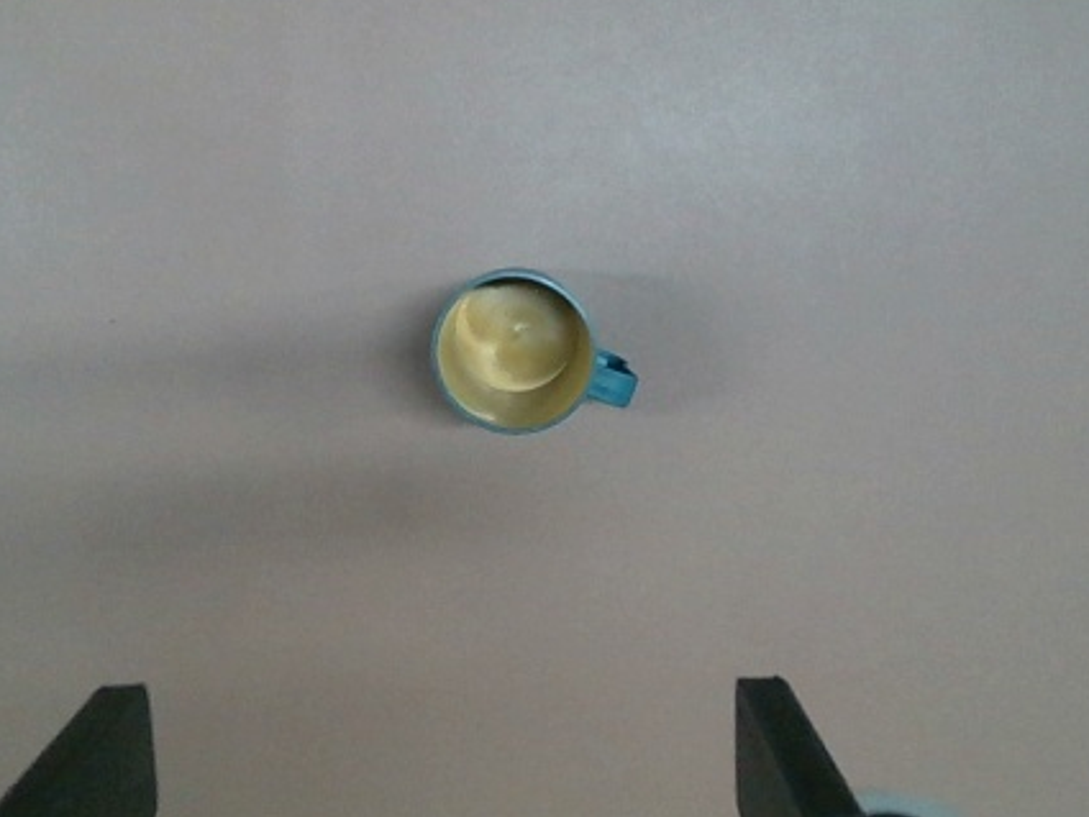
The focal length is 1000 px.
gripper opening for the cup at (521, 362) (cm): 9.2
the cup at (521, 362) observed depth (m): 0.595
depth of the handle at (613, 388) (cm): 56.7
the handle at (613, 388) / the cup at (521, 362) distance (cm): 6.1
